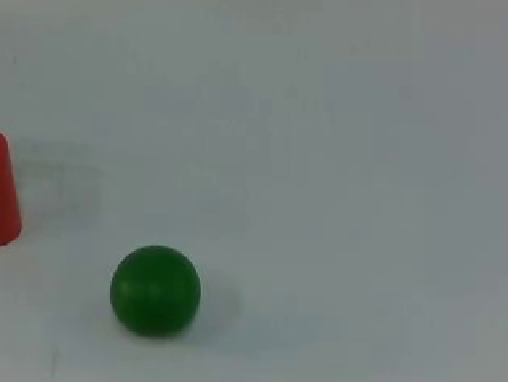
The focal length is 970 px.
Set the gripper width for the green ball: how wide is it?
The green ball has a width of 4.2 cm.
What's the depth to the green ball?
The z-distance from the camera to the green ball is 45.1 cm.
